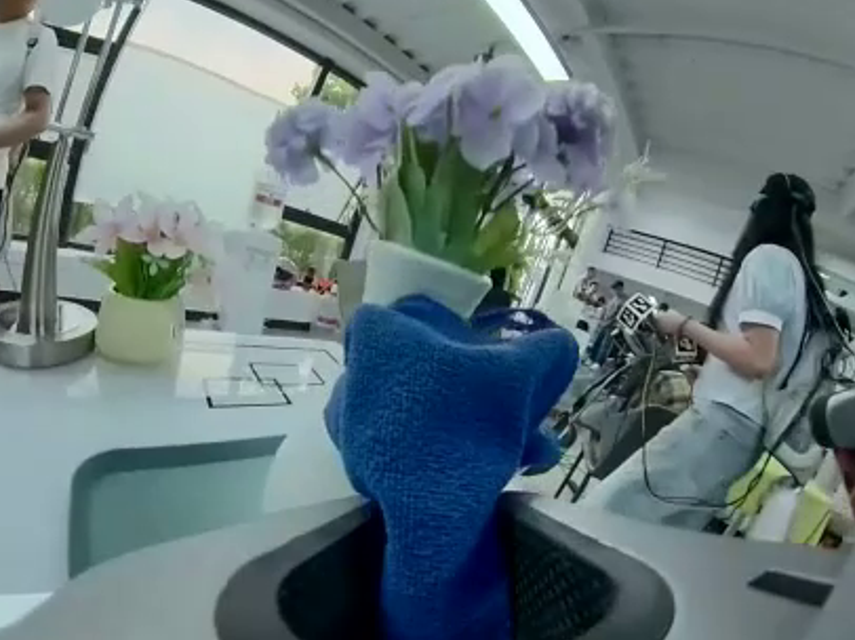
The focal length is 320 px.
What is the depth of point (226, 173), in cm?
221.2
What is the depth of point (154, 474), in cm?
18.4
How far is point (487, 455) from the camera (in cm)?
7.7
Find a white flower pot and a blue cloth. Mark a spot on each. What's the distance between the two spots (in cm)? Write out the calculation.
White flower pot: pixel (411, 274), depth ≈ 12.2 cm
Blue cloth: pixel (443, 466), depth ≈ 7.4 cm
Gap in the image plane ≈ 5.7 cm
Depth gap = 12.2 - 7.4 = 4.8 cm
Distance = √(gap in the image plane² + depth gap²) = √(5.7² + 4.8²) = 7.5 cm
